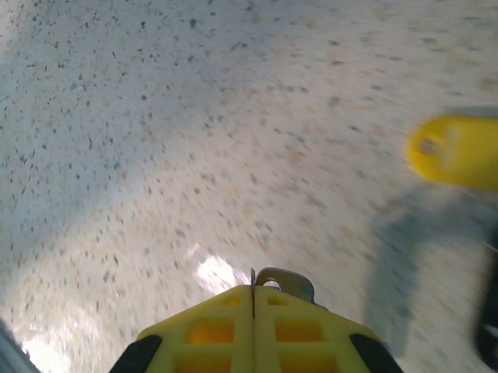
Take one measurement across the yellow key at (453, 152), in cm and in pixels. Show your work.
Real size ≈ 2.1 cm
Opposite edges: (451, 183), (456, 116)
Size in the image = √((456 - 451)² + (183 - 116)²) = 67 px
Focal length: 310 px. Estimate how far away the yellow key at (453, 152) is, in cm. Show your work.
Depth = focal length × real size / size in the image = 310 × 2.1 / 67 = 9.7 cm
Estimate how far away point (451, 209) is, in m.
0.097
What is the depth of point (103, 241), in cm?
14.7
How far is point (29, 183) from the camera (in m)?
0.167
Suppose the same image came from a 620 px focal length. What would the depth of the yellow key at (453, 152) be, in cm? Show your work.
Depth = focal length × real size / size in the image = 620 × 2.1 / 67 = 19.4 cm
